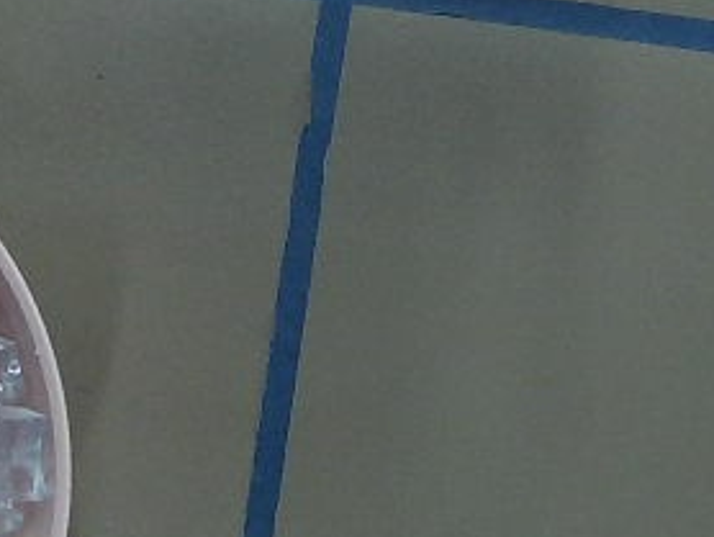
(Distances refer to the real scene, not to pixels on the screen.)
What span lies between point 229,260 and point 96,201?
0.05m

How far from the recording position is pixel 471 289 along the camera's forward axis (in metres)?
0.39

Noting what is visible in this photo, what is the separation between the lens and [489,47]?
15.44 inches

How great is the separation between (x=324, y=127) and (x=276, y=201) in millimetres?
28

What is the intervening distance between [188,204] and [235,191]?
0.01 metres

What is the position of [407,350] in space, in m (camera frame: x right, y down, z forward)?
(0.016, 0.026, 0.386)

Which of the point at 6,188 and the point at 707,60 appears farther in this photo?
the point at 707,60

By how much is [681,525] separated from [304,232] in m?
0.15

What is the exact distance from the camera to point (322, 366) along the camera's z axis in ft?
1.25

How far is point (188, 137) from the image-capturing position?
1.247 feet

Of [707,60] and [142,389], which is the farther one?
[707,60]

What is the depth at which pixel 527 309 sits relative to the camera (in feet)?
1.28

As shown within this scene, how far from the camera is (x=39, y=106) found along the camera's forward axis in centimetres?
37.5

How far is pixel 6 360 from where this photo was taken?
32.8 centimetres

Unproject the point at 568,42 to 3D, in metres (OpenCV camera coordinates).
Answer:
(0.066, -0.072, 0.395)

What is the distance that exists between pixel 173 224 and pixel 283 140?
4.5 cm

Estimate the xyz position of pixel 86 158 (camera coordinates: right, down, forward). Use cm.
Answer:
(-8.7, -3.6, 37.6)

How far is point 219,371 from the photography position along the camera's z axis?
0.38 metres

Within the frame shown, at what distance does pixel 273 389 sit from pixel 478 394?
0.07m

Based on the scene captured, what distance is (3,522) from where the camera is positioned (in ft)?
1.05
